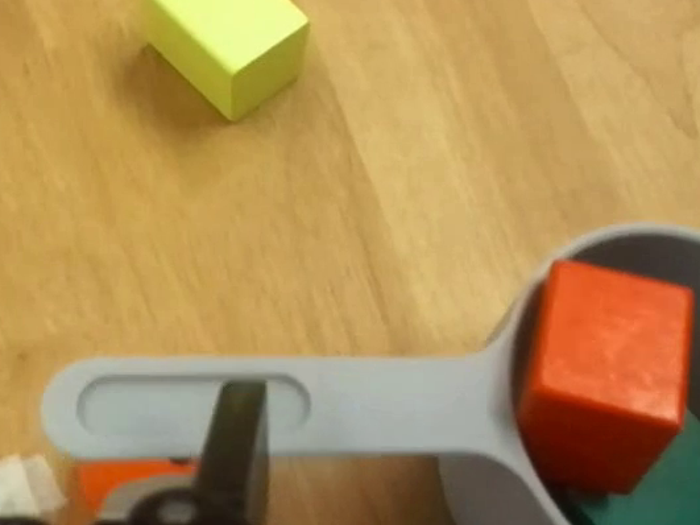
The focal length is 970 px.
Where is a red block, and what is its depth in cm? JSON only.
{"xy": [599, 412], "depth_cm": 17.4}
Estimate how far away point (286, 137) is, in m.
0.267
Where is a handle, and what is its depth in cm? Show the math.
Location: (353, 405)
Edges: (42, 407), (508, 405)
Size in the image = √((508 − 42)² + (407 − 405)²) = 466 px
Actual size ≈ 8.5 cm
Depth = focal length × actual size / size in the image = 970 × 8.5 / 466 = 17.7 cm
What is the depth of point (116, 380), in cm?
17.3
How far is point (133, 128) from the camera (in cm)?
25.5
